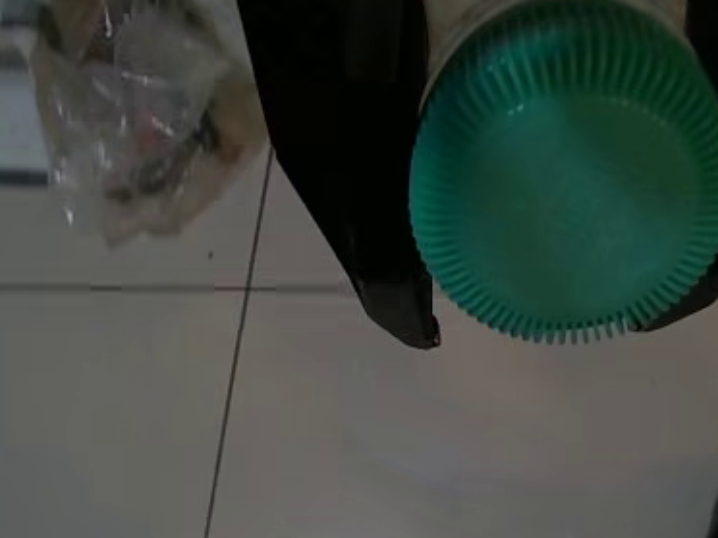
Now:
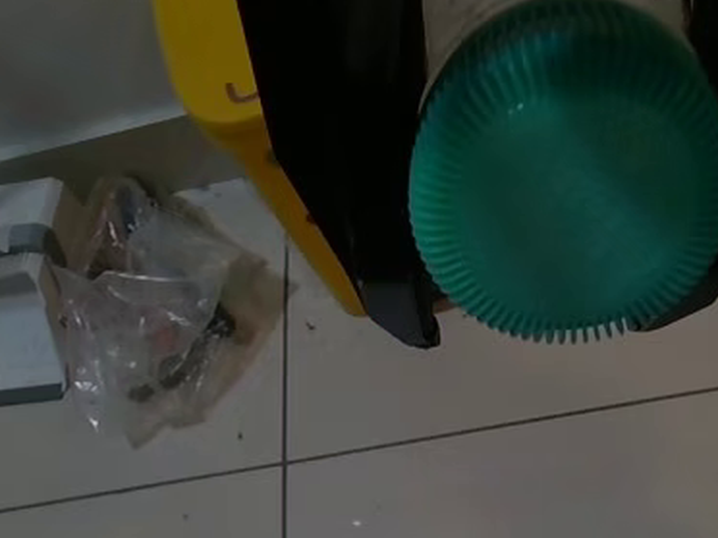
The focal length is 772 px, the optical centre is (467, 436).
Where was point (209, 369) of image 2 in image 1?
[189, 181]
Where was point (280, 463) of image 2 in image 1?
[245, 288]
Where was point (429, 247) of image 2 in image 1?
on the gripper
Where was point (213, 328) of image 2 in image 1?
[198, 140]
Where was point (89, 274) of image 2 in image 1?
[81, 61]
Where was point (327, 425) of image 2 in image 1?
[295, 258]
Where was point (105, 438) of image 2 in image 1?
[80, 234]
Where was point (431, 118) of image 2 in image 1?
on the gripper
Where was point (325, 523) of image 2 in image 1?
[277, 352]
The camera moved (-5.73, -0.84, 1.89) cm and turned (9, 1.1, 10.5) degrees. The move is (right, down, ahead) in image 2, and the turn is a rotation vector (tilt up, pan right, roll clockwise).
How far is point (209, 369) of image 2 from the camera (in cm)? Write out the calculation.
In image 1: (189, 181)
Lens distortion: small
With the camera's turn undone = (189, 181) rotated by (-9, -1.1, -10.5) degrees = (152, 362)
Shift in x = 152 − 209 = -57 px
Pixels from centre = 152 − 467 = -315 px
Depth = (focal length × move right − pixels from centre × move ahead) ÷ shift = (772 × (-5.73) − (-315) × 1.89) ÷ (-57) = (-4423.56 − (-595.35)) ÷ (-57) = -3828.21 ÷ (-57) = 67.2 cm
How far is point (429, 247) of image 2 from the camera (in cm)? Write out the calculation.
In image 1: it moves with the camera, so can't triangulate
Depth ≈ 7.3 cm
